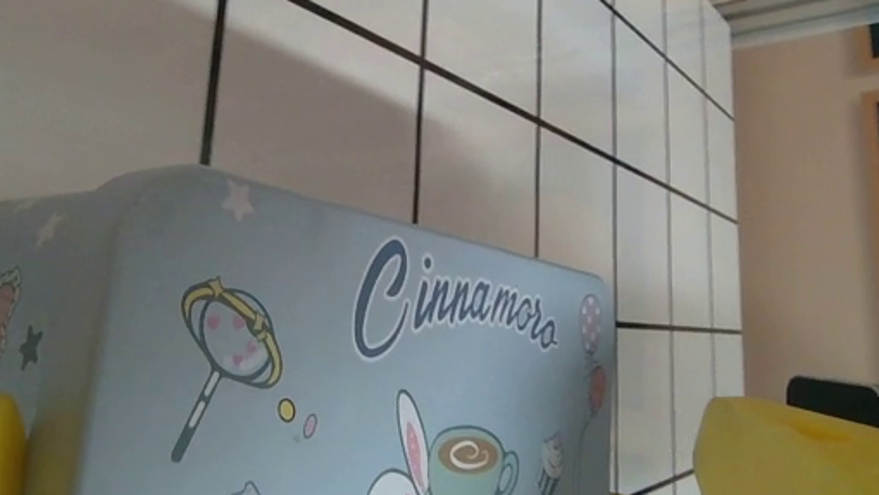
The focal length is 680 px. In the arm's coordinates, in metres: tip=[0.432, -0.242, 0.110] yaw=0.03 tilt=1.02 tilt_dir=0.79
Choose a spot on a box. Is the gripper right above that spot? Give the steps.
Box: at (321, 401)
Spot straight below the gripper: (251, 410)
Error right in the image ~ 0.016 m
Error up in the image ~ 0.000 m
Image right, in the arm's axes = (cos(yaw), sin(yaw)) = (cos(0.03), sin(0.03)) = (1.000, 0.030)
Image up, in the arm's axes = (-sin(yaw), cos(yaw)) = (-0.030, 1.000)
Move = error right * image right + error up * image up = 0.016 * (1.000, 0.030) + 0.000 * (-0.030, 1.000) = (0.016, 0.000) m
Target = tip + move = (0.432, -0.242) + (0.016, 0.000) = (0.448, -0.242) m
Distance to move = sqrt(0.016**2 + 0.000**2) = 0.016 m
Lined up (within 0.02 m)? 0.016 < 0.02, so yes
